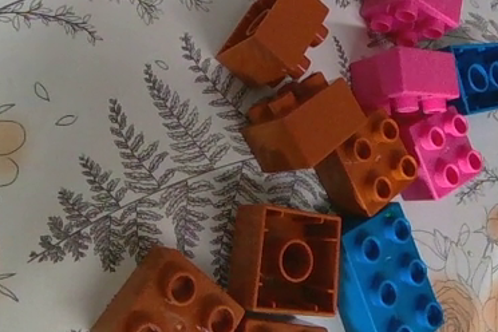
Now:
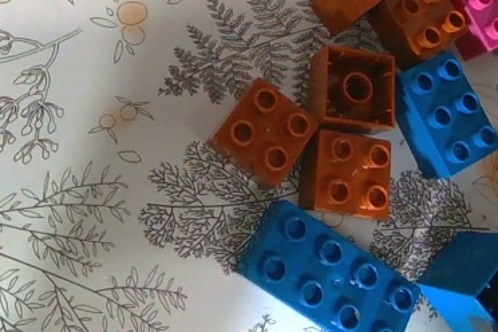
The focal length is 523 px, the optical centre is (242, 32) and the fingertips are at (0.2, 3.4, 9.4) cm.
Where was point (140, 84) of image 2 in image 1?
[3, 246]
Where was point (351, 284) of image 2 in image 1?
out of view
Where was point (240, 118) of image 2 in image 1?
[147, 320]
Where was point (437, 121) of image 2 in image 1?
[381, 299]
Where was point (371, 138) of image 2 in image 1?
[305, 326]
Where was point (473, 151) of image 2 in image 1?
out of view
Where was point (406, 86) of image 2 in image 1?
[349, 252]
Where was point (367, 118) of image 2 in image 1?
[304, 302]
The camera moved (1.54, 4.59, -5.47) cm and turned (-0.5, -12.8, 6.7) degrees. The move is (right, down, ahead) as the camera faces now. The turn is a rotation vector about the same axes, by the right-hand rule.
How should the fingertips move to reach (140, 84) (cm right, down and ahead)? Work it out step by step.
Same point in image 1: (3, 246)
Lens distortion: small
Corrected for the turn = (3, 246) rotated by (0.5, 12.8, -6.7) degrees = (157, 245)
Disparity in y = 245 - 84 = 161 px
Pixels from centre = 245 - 32 = 213 px
Depth = (focal length * move down - pixels from centre * move ahead) / disparity = (523 * 4.59 - 213 * (-5.47)) / 161 = (2400.57 - (-1165.11)) / 161 = 3565.68 / 161 = 22.1 cm
Right of the camera = (x - centre x) * depth / focal length = (140 - 242) * 22.1 / 523 = -4.3 cm
Down from the camera = (y - centre y) * depth / focal length = (84 - 32) * 22.1 / 523 = 2.2 cm
Offset = (right, down, depth) - fingertips = (-4.3, 2.2, 22.1) - (0.2, 3.4, 9.4) = (-4.5, -1.2, 12.7) cm
Between the fingers? no
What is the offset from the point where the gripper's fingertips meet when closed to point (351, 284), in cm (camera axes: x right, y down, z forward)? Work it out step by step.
Same point in image 1: out of view, so can't triangulate
Estimated depth ≈ 19.3 cm
Right of the camera = (x - centre x) * depth / focal length = (351 - 242) * 19.3 / 523 = 4.0 cm
Down from the camera = (y - centre y) * depth / focal length = (284 - 32) * 19.3 / 523 = 9.3 cm
Offset = (right, down, depth) - fingertips = (4.0, 9.3, 19.3) - (0.2, 3.4, 9.4) = (3.8, 5.9, 9.9) cm
Between the fingers? no
